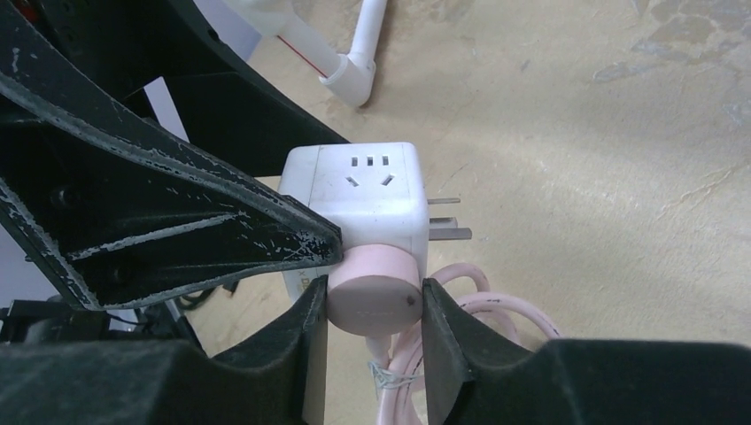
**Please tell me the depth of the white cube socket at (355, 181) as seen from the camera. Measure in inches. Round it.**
The camera is separated from the white cube socket at (355, 181) by 6 inches.

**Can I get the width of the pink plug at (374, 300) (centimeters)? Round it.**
To grasp the pink plug at (374, 300), the gripper must open about 3 centimeters.

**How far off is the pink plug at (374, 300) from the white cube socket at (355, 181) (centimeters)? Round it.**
The white cube socket at (355, 181) and the pink plug at (374, 300) are 5 centimeters apart.

